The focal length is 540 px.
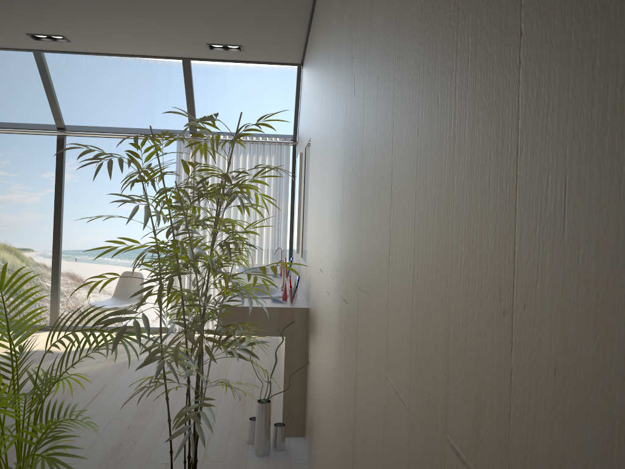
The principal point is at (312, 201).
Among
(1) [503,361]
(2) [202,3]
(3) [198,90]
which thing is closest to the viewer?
(1) [503,361]

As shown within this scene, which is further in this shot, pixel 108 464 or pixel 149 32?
pixel 149 32

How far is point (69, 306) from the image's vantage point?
15.0 m

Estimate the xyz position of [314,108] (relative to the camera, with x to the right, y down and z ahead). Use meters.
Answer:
(0.01, -0.59, 3.39)

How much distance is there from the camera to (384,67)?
118 cm

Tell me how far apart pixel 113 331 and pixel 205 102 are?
14.4 meters

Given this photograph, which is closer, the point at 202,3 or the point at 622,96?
the point at 622,96

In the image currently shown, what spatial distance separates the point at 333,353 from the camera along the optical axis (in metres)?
1.92

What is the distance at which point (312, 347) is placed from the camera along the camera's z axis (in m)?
2.88

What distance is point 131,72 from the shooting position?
1557 centimetres

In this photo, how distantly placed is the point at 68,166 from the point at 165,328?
14.3 m

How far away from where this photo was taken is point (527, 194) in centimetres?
49

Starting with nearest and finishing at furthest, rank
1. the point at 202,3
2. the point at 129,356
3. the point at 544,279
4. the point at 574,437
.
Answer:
1. the point at 574,437
2. the point at 544,279
3. the point at 129,356
4. the point at 202,3

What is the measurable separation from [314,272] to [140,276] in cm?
301

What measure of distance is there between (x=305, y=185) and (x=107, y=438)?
2114 millimetres

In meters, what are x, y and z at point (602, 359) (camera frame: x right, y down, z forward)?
(0.20, 0.11, 0.37)

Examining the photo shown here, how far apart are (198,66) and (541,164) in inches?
645

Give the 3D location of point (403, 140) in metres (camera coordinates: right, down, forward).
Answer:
(0.16, -0.11, 0.98)

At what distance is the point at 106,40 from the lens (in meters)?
4.65

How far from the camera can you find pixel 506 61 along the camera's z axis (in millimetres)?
549

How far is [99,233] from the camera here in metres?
15.3

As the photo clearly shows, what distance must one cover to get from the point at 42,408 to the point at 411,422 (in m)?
1.88

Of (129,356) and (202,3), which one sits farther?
(202,3)
